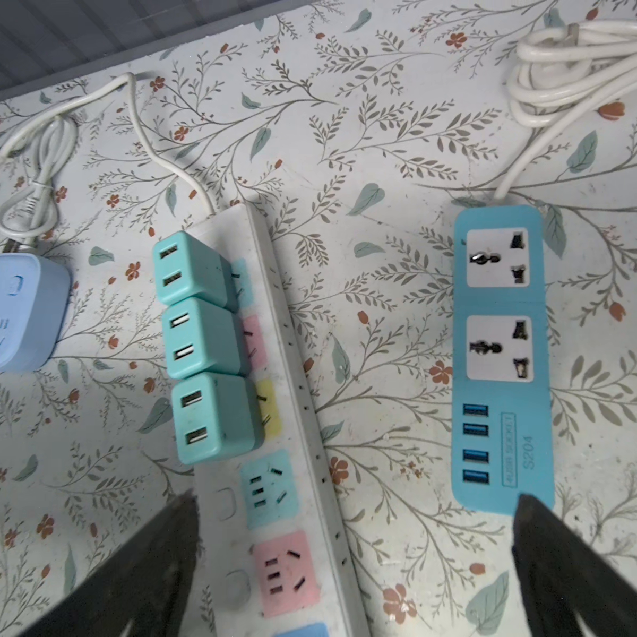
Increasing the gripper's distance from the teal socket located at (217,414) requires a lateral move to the right.
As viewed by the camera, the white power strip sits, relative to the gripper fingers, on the left.
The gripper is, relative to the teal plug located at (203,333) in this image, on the right.
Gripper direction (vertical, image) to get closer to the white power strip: down.
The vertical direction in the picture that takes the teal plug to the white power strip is down.
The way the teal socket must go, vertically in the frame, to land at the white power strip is down.
